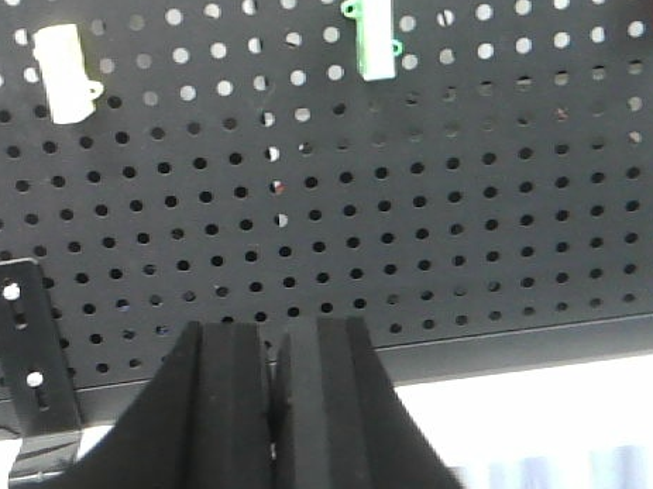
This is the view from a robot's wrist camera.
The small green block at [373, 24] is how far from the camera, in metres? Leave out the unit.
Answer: 0.269
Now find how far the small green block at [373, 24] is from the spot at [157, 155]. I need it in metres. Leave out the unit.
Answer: 0.107
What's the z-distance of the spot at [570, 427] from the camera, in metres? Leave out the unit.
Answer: 0.340
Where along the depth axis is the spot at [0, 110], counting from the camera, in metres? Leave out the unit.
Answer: 0.283
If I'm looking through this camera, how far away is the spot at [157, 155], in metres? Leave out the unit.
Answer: 0.297
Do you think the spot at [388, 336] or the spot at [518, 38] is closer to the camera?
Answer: spot at [518, 38]
